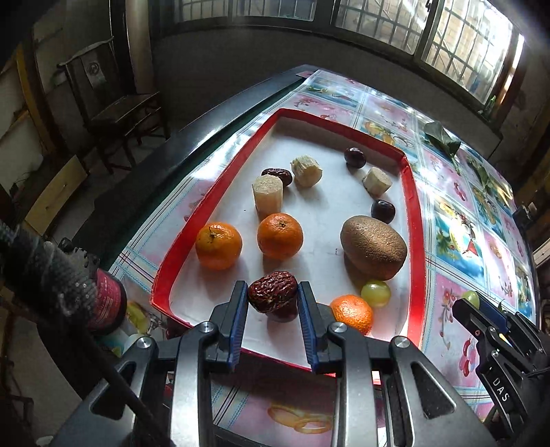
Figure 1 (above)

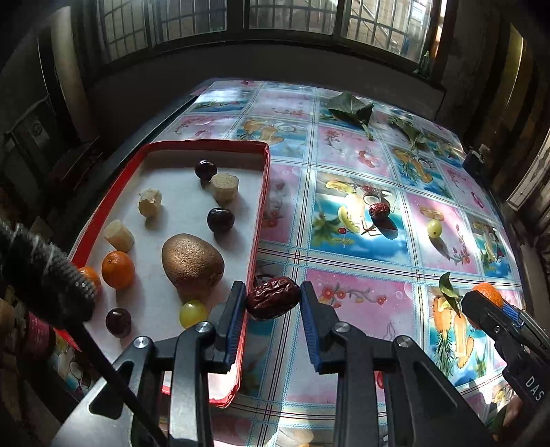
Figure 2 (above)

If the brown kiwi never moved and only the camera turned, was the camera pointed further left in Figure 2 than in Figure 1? no
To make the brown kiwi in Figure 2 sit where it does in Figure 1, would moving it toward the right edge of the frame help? yes
